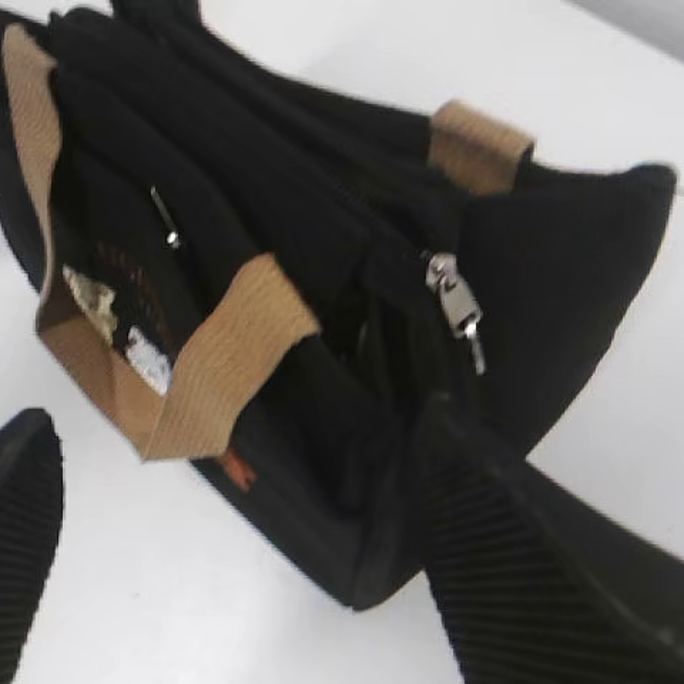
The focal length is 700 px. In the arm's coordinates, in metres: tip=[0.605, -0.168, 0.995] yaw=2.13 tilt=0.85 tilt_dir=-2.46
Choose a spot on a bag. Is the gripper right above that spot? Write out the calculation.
Bag: pixel (217, 349)
Going straight down, the gripper lands at: (295, 558)
Error right in the picture ≈ -0.016 m
Error up in the picture ≈ 0.052 m
Picture right, in the arm's axes = (cos(yaw), sin(yaw)) = (cos(2.13), sin(2.13)) = (-0.531, 0.848)
Picture up, in the arm's axes = (-sin(yaw), cos(yaw)) = (-0.848, -0.531)
Move = error right · picture right + error up · picture up = -0.016 · (-0.531, 0.848) + 0.052 · (-0.848, -0.531) = (-0.036, -0.041) m
Target = tip + move = (0.605, -0.168) + (-0.036, -0.041) = (0.569, -0.209) m
Length of the move = √((-0.036)² + (-0.041)²) = 0.055 m
Lined up (within 0.02 m)? 0.055 ≥ 0.02, so no
